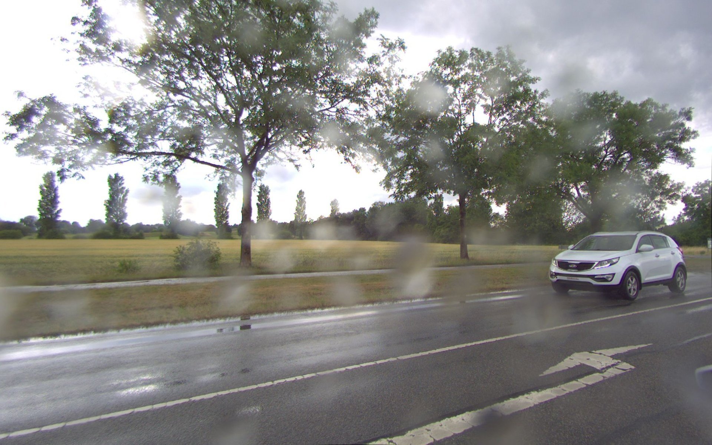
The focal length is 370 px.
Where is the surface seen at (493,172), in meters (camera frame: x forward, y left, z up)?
(16.99, -6.26, 2.33)

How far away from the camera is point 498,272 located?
14570mm

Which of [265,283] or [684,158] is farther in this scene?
[684,158]

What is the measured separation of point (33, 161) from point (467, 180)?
16.5 m

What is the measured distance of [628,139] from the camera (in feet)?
78.4

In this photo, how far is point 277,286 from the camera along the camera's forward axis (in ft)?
34.5

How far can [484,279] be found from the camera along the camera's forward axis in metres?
12.8

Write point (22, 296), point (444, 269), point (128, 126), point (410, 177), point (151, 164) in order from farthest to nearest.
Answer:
point (410, 177), point (151, 164), point (444, 269), point (128, 126), point (22, 296)

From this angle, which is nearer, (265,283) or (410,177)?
(265,283)

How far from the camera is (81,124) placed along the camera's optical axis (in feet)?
37.2

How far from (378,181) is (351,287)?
46.3ft

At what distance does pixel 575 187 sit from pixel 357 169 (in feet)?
83.5

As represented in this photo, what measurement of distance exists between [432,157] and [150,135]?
1303cm

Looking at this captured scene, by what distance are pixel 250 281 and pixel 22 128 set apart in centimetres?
880

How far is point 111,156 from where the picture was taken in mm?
14102

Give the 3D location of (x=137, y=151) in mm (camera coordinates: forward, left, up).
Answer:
(12431, 7522, 2423)

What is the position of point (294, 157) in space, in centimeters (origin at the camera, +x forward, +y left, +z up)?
(2149, 375, 385)

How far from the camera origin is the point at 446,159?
1931 centimetres

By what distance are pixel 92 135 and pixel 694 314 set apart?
16.3 metres

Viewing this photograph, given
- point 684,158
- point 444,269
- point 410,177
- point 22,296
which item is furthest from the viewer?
point 684,158

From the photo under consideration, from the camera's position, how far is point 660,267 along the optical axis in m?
9.61

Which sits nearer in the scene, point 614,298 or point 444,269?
point 614,298

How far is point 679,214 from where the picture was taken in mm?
66183
